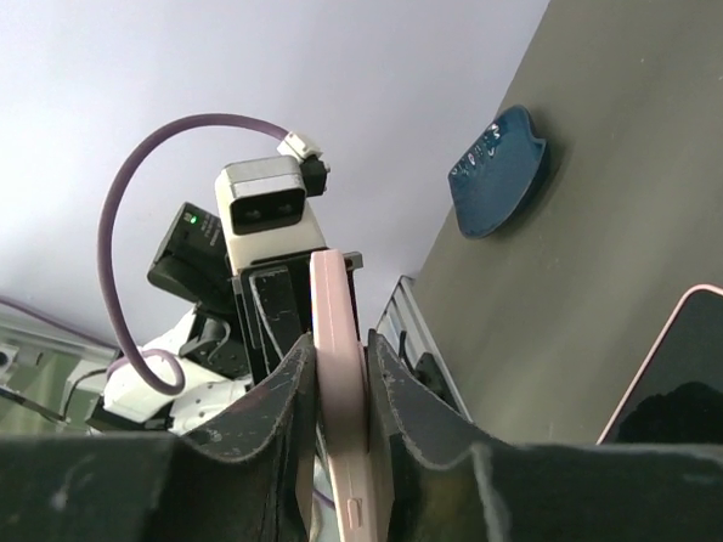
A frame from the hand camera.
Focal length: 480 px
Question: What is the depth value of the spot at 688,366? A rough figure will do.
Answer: 29 cm.

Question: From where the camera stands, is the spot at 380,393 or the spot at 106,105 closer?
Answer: The spot at 380,393.

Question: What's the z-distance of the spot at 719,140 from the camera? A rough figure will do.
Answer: 32 cm.

